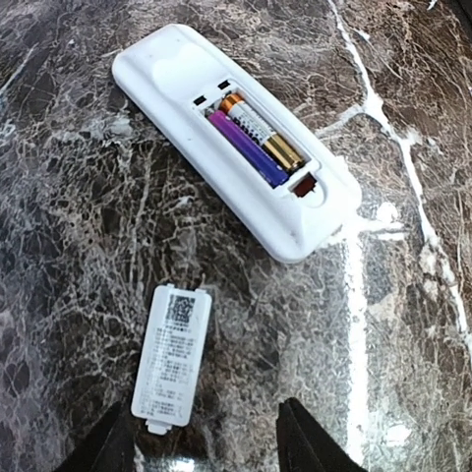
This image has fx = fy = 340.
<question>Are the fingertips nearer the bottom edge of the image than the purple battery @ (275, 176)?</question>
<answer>yes</answer>
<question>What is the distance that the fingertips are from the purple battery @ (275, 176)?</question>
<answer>90 millimetres</answer>
